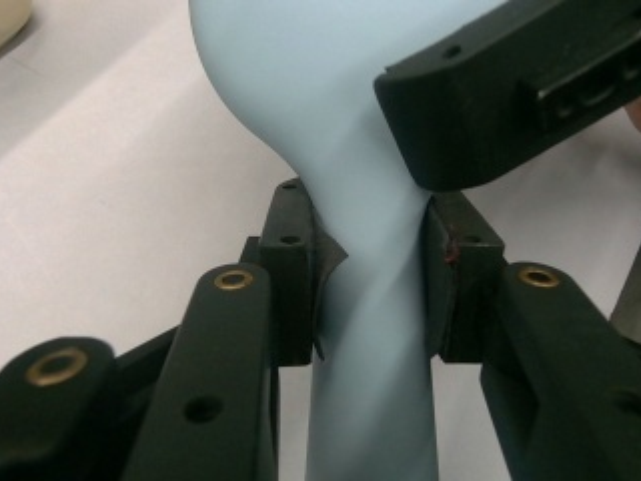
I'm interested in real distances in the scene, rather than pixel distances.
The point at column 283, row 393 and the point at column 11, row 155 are 16.2 centimeters apart.
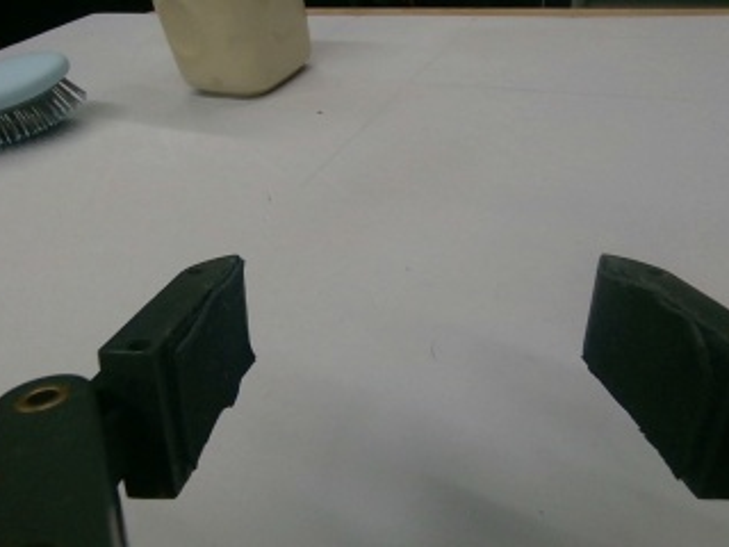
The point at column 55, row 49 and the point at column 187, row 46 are 29.9 centimeters apart.
